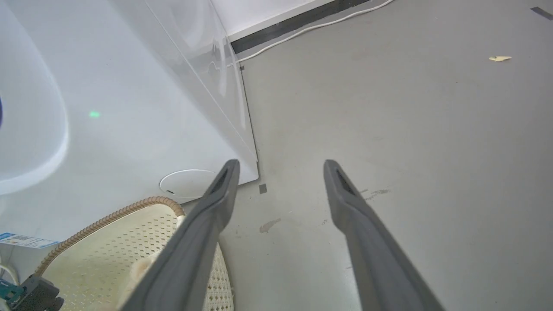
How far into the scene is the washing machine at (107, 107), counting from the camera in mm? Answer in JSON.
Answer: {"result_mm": 228}
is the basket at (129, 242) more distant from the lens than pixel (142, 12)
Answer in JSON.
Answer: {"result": true}
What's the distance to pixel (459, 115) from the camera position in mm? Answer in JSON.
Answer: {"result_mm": 415}
